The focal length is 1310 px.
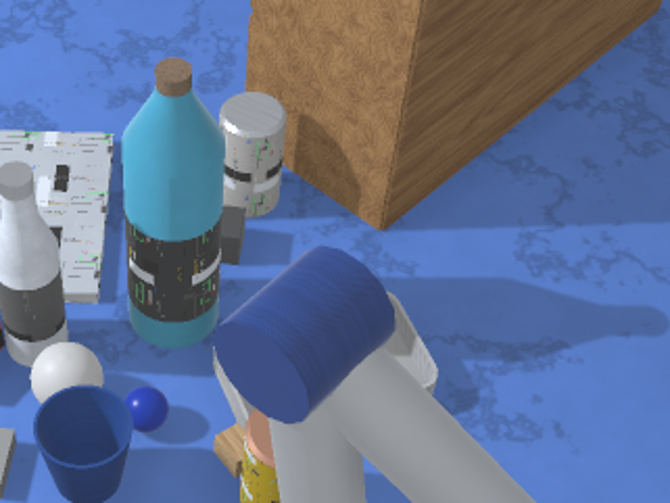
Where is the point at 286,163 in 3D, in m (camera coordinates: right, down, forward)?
(-0.052, -0.094, 1.425)

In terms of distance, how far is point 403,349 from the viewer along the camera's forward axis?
1.28 metres

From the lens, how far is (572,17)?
1.45 metres

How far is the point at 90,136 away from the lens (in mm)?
1413

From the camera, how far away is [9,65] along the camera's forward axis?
1.50 metres

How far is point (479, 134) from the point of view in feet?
4.70

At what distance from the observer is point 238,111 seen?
4.273ft

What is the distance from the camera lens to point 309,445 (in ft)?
2.41

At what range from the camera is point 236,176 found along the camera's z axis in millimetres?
1328

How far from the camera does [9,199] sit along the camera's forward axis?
1072 millimetres
